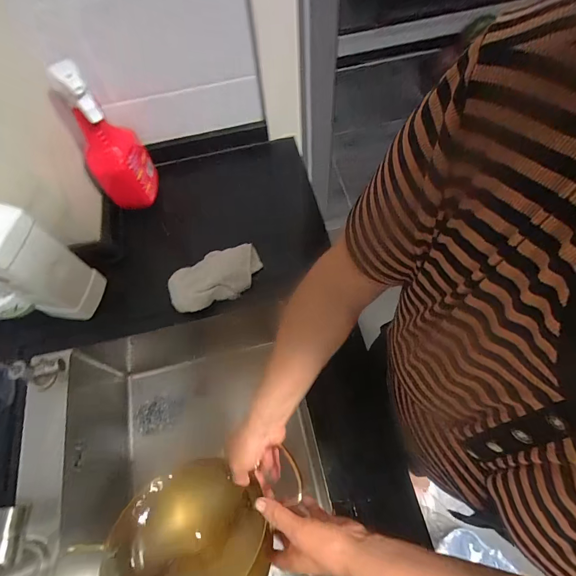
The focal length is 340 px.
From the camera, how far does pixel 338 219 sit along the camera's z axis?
139.2 cm

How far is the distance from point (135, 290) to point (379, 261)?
482 millimetres

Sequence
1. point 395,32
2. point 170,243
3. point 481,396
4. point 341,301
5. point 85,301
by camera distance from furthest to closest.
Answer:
1. point 395,32
2. point 170,243
3. point 85,301
4. point 341,301
5. point 481,396

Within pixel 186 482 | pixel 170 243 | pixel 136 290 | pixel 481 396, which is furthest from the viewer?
pixel 170 243

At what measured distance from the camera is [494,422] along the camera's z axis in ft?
0.773

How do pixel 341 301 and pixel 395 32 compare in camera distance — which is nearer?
pixel 341 301

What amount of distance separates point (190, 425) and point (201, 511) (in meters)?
0.250

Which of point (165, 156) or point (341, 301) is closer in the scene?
point (341, 301)

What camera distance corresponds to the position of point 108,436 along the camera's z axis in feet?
2.034

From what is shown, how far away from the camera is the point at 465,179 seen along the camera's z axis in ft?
0.641

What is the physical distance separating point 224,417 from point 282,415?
33.3cm

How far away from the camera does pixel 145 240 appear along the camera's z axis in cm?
73.3

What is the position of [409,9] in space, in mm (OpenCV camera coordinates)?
(544, -1248, 1521)

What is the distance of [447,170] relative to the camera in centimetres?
20.0

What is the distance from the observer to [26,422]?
0.485 meters

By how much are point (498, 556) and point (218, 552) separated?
37.2 centimetres

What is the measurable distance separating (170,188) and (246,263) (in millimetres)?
289

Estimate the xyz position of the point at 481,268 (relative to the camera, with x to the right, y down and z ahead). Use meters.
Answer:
(0.117, -0.012, 0.205)

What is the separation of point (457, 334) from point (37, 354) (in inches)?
23.72

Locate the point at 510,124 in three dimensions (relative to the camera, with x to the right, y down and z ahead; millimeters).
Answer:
(111, -82, 170)

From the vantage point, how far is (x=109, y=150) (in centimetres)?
53.3

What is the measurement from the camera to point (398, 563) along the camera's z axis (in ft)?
1.013

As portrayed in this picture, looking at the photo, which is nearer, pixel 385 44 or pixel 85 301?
pixel 85 301
